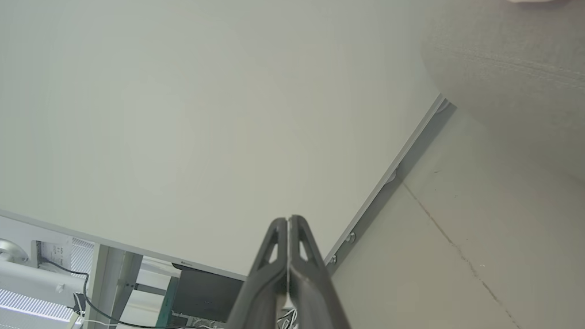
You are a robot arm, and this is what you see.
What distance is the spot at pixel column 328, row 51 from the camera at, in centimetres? 62.4 centimetres
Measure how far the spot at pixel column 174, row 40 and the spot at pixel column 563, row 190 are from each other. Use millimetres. 729 millimetres
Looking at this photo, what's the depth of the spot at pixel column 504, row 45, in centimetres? 22.8 centimetres
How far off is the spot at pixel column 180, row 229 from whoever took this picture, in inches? 30.0 inches
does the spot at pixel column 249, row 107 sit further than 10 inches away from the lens Yep
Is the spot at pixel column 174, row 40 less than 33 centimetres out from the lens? Nope
